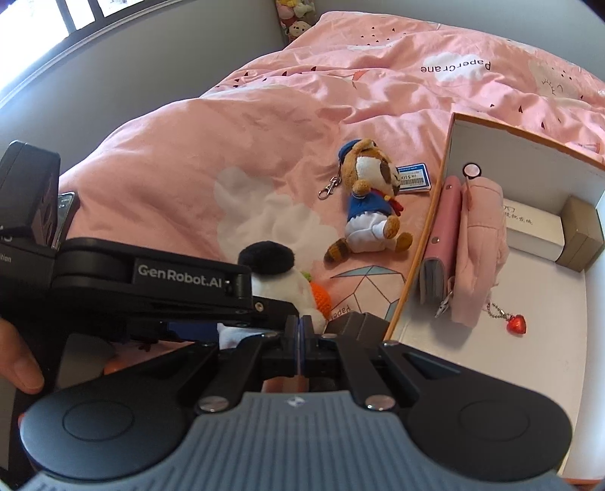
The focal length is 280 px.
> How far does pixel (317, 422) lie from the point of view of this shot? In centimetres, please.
4.8 centimeters
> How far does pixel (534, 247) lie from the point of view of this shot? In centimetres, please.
23.0 centimeters
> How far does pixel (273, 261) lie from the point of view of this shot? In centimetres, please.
18.5 centimeters
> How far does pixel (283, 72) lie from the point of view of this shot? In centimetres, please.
51.9 centimeters
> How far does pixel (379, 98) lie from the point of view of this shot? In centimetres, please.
39.5 centimeters
